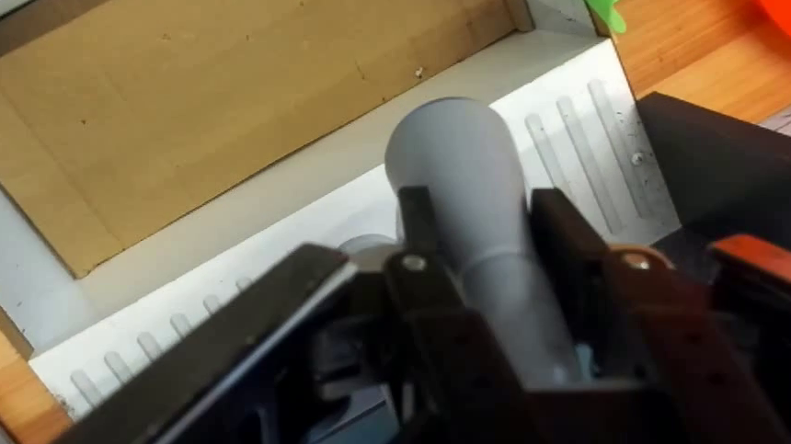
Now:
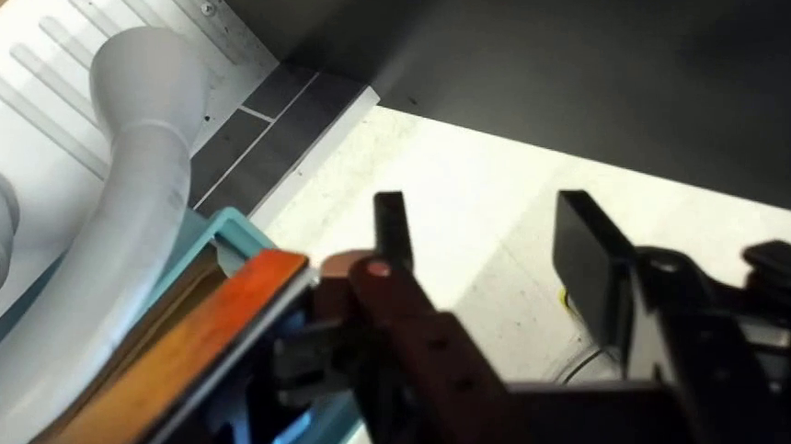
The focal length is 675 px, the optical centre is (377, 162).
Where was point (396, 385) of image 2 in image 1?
on the gripper
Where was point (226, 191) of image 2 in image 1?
hidden
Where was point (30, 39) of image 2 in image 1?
hidden
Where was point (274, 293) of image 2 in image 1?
on the gripper
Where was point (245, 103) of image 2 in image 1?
hidden
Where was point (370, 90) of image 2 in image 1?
out of view
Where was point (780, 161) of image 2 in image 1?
out of view
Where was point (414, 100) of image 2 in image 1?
out of view
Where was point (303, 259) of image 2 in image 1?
moved
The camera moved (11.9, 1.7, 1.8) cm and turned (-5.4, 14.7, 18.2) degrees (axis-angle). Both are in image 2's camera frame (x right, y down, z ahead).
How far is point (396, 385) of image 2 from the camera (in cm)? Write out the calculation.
Match in image 1: it moves with the camera, so can't triangulate
Depth ≈ 9.8 cm
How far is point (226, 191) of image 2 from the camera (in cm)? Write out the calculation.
Match in image 1: hidden, so can't triangulate
Depth ≈ 30.9 cm
